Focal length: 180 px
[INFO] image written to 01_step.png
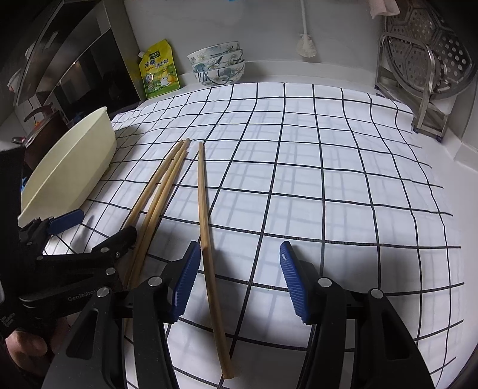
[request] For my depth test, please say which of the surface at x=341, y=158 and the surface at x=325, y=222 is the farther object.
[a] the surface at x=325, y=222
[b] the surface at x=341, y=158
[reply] [b]
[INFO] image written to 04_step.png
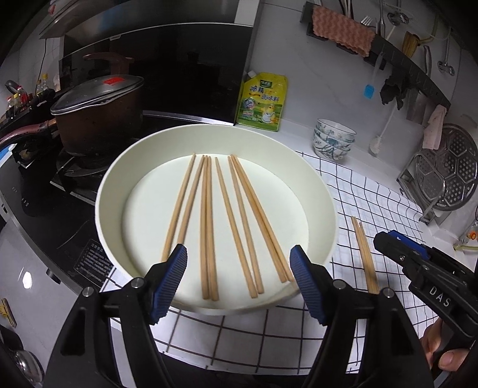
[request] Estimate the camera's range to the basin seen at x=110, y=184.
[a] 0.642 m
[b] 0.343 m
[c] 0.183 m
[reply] [c]
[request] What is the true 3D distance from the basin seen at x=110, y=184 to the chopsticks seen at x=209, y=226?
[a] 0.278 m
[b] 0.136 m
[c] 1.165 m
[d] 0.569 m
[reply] [b]
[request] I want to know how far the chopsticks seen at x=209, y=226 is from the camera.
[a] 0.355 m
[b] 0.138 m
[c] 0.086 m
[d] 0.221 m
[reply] [d]
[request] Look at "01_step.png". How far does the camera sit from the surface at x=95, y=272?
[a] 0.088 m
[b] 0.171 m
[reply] [a]
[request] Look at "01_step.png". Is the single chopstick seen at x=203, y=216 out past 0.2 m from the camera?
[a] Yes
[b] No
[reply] [b]
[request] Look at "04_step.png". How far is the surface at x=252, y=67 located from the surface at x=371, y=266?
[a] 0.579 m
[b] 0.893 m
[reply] [a]
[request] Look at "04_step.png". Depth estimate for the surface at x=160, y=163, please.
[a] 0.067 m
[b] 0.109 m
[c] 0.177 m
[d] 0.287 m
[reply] [d]
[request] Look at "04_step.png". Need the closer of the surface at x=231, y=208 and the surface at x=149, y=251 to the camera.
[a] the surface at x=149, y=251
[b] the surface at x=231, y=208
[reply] [a]
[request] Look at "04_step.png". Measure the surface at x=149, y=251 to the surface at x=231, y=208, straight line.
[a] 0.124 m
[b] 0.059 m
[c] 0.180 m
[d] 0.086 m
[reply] [a]
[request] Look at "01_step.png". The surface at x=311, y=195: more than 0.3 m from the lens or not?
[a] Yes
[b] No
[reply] [b]
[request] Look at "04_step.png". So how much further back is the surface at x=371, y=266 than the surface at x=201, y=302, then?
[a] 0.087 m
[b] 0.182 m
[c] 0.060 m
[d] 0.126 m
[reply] [a]
